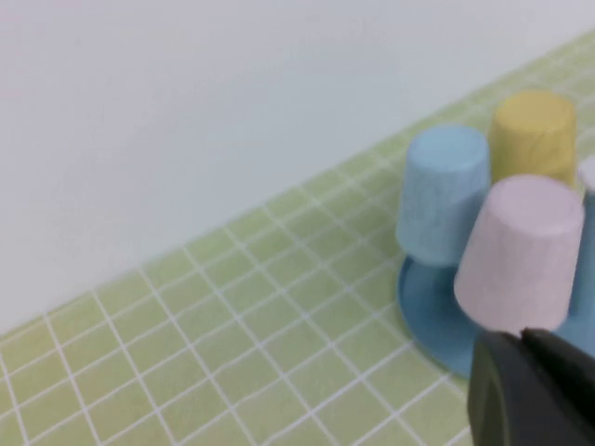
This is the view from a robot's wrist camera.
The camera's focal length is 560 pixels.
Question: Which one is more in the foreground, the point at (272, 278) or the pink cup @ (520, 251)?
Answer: Closer: the pink cup @ (520, 251)

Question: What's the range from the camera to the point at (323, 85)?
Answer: Somewhere near 62.9 centimetres.

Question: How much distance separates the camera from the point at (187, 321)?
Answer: Depth: 55.5 centimetres.

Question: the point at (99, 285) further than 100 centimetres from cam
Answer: Nope

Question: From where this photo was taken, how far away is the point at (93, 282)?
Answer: Close to 59.6 centimetres.

